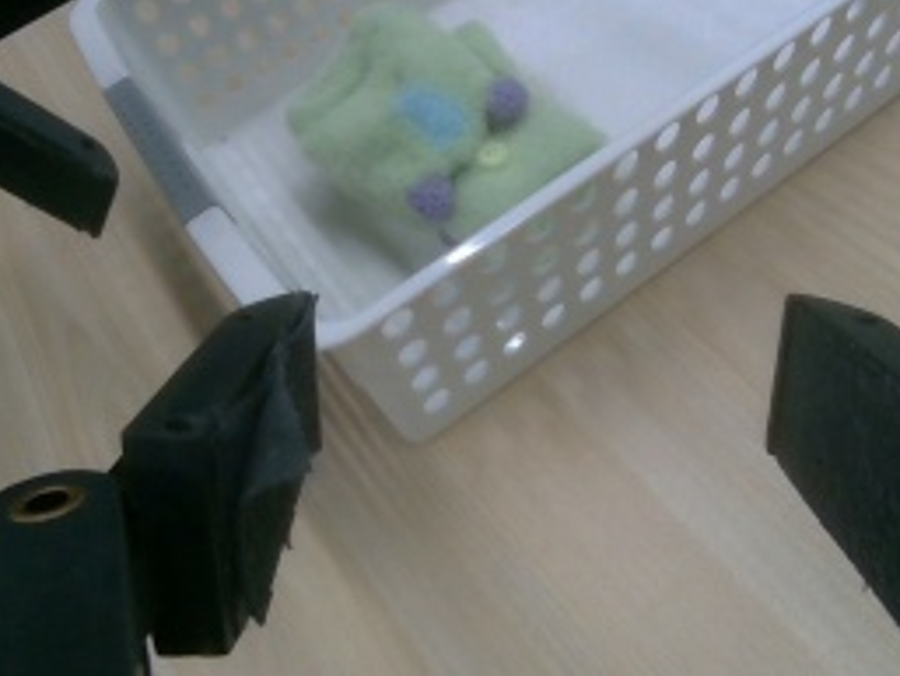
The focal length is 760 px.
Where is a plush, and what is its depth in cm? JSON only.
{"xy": [432, 131], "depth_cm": 25.9}
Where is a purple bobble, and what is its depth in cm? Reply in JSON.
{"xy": [506, 92], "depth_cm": 26.4}
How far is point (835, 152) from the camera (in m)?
0.28
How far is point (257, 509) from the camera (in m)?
0.08
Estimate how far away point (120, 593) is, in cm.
5.5
